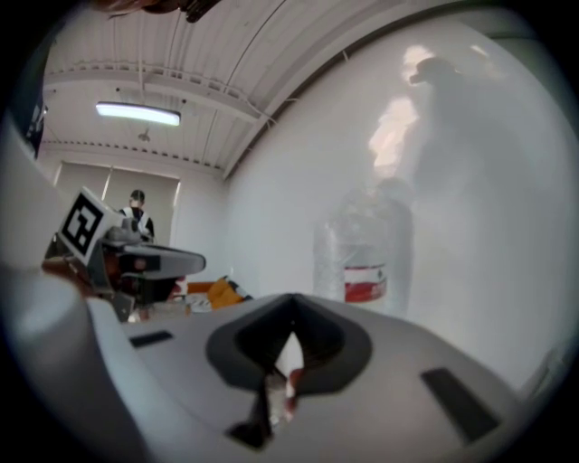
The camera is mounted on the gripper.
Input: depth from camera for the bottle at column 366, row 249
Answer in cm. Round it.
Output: 33 centimeters
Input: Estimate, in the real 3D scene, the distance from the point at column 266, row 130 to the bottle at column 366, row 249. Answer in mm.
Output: 2072 millimeters
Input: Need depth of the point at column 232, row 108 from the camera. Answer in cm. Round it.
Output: 126 centimeters
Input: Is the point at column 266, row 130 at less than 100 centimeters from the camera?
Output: No
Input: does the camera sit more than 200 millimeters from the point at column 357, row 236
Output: Yes
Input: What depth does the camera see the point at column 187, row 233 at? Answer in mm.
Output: 2460 millimeters
